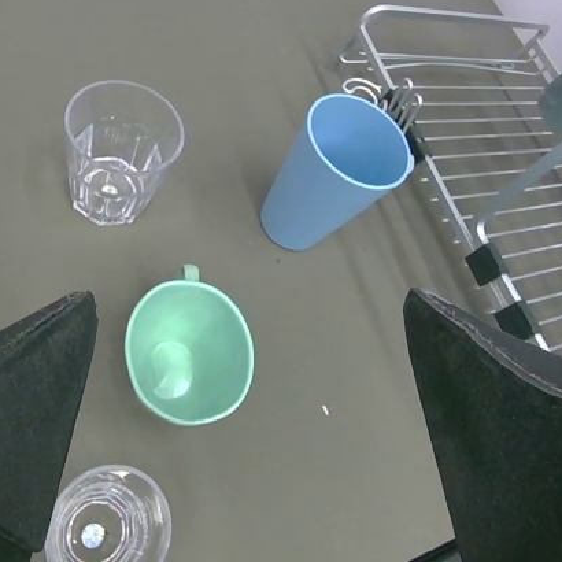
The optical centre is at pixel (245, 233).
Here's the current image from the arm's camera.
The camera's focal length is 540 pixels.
1. how far is the teal-green mug from the camera along each axis (x right, y down, z forward)? give three numbers in mm.
-42, 75, 395
2. What translation vector, in mm, points from the camera to the blue tumbler? Axes: x right, y down, z forward.
88, -65, 453
